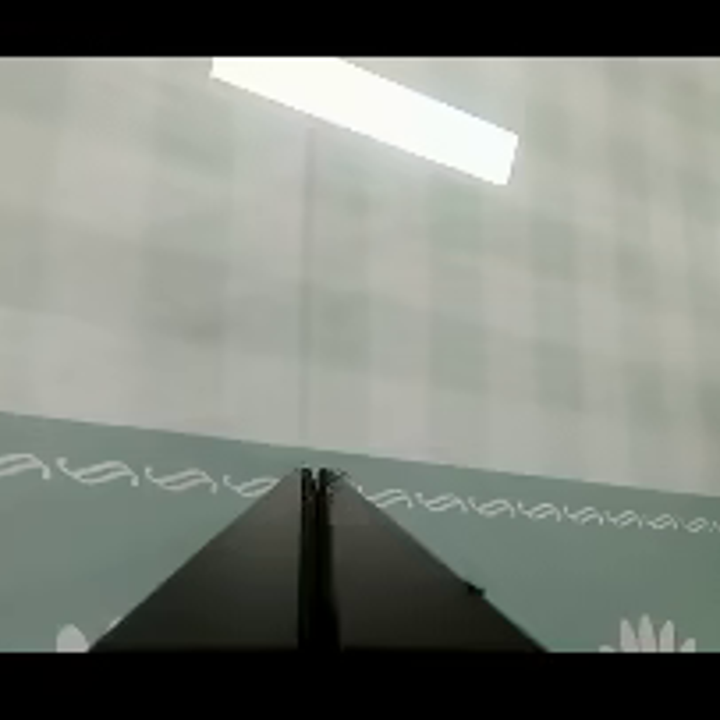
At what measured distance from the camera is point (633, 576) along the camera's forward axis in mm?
494

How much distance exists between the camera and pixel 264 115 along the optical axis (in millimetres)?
402

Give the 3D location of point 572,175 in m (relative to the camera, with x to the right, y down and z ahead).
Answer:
(0.132, -0.115, 0.538)

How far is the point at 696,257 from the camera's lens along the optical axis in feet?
1.97

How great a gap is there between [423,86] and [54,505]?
0.30 metres

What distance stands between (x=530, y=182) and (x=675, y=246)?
0.14 m

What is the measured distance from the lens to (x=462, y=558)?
0.42 metres

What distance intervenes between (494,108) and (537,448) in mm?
201

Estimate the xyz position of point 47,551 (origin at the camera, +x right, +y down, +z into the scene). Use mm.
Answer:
(-113, 70, 305)

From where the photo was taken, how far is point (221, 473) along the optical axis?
353mm

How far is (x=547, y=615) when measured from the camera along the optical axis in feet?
1.47

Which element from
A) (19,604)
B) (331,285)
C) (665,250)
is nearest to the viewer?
(19,604)

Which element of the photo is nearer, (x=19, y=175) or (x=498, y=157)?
(x=19, y=175)

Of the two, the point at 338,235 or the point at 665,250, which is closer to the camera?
the point at 338,235

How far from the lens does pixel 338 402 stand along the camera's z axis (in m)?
0.40

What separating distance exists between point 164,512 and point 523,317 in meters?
0.24

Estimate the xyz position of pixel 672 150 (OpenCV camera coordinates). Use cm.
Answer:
(22.0, -14.8, 61.3)

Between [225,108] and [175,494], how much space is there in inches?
7.00

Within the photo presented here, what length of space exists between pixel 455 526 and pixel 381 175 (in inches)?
7.17

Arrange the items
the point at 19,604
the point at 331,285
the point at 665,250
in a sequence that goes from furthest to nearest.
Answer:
the point at 665,250
the point at 331,285
the point at 19,604

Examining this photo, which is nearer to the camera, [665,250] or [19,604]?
[19,604]

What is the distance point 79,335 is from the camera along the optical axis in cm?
32.8

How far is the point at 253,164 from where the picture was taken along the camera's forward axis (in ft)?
1.29
